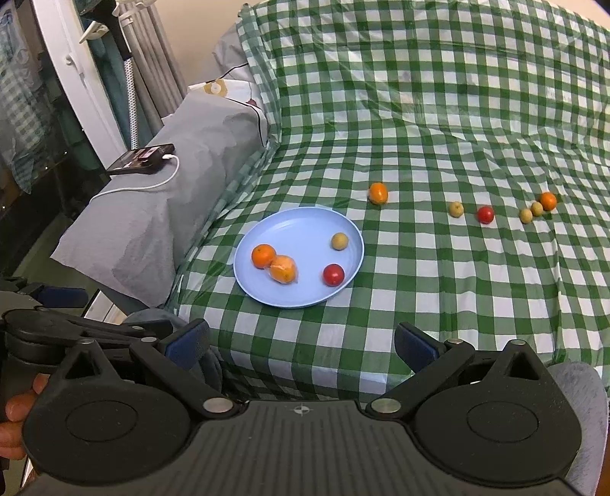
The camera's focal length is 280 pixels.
green-and-white checked plastic sheet (x, y) = (438, 126)
small yellow-green fruit position in the image = (455, 209)
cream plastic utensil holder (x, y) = not in frame
deeper object, point (305, 70) vs the red tomato-like fruit at (485, 214) = point (305, 70)
point (286, 481) camera range (cm) = 3.7
round light-blue plate position in the image = (293, 225)
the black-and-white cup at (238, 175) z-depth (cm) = not in this picture
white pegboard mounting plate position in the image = no white pegboard mounting plate in this image
